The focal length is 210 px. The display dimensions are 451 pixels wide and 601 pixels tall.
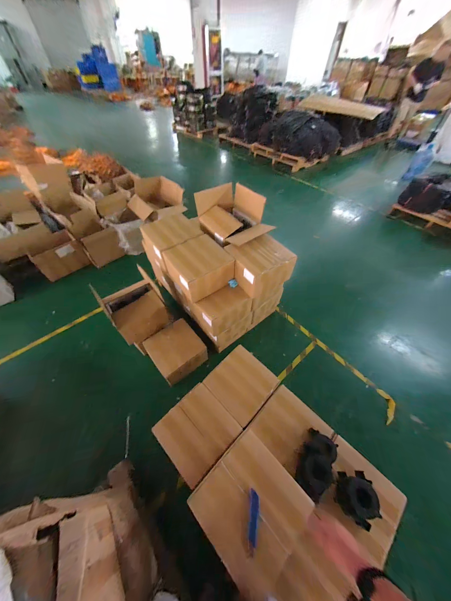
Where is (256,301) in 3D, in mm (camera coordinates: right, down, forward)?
(202, 5, 1347)

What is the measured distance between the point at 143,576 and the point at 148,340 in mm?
990

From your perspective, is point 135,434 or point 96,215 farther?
point 96,215

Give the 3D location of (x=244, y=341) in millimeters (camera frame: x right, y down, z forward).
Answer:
(156, 330, 1666)

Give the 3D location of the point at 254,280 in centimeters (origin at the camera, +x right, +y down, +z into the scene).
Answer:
(15.8, -10.6, 111.2)

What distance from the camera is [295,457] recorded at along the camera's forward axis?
91.6cm

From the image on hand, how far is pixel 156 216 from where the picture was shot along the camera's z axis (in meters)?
2.134

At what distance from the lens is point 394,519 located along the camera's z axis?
848 mm

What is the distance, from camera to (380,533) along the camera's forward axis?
0.847 metres

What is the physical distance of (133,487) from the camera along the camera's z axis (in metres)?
1.006

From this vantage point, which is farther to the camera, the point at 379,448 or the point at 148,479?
the point at 379,448

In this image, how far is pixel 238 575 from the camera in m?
0.593

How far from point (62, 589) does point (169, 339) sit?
1.008 metres

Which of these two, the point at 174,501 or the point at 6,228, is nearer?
the point at 174,501

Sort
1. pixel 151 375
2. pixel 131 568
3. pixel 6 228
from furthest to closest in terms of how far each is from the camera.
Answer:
pixel 6 228 → pixel 151 375 → pixel 131 568

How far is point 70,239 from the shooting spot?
2.057 metres

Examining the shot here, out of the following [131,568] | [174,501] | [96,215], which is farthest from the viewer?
[96,215]

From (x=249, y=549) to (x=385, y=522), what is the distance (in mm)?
657

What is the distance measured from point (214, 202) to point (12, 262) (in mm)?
1846

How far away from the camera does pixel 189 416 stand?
995 millimetres

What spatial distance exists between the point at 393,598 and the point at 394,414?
137.7 cm

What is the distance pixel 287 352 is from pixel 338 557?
100.8cm

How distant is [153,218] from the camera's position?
85.55 inches
